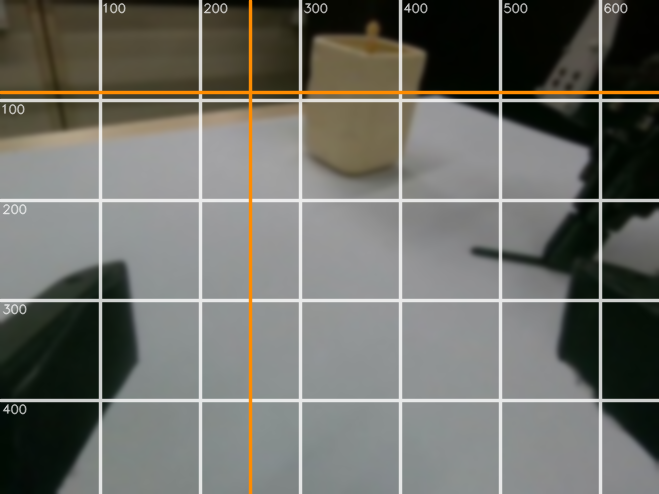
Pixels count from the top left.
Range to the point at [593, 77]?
Measured from the camera, the point at [593, 77] is 26.3 cm away.
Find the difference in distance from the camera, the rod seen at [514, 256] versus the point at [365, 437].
Depth-wise, the rod seen at [514, 256] exceeds the point at [365, 437] by 14.3 cm.
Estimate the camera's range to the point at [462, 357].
From where the picture was taken, the point at [462, 357] is about 24.4 cm away.
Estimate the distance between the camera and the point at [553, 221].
Looking through the camera, the point at [553, 221] is about 39.9 cm away.
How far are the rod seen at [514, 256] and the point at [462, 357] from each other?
Between the rod seen at [514, 256] and the point at [462, 357], the distance is 12.5 cm.
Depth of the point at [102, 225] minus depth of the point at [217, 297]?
The distance from the camera to the point at [102, 225] minus the distance to the point at [217, 297] comes out to 4.4 cm.
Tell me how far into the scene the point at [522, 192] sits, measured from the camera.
The distance from the camera to the point at [522, 192] comes out to 44.6 cm.
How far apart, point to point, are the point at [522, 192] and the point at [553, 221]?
Straight-line distance, the point at [522, 192] to the point at [553, 221]: 5.6 cm.
